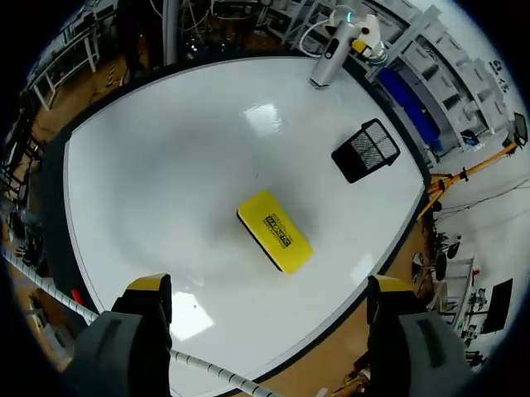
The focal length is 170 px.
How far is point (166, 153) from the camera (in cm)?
22.8
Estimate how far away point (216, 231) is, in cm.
22.2
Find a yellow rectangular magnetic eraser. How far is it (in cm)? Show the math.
Pixel: (267, 222)
Edge pixels: (250, 198), (300, 265)
Apparent span = √((300 - 250)² + (265 - 198)²) = 84 px
Actual span ≈ 10.8 cm
Distance from the camera = focal length × actual span / apparent span = 170 × 10.8 / 84 = 21.9 cm
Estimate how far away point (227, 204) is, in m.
0.236
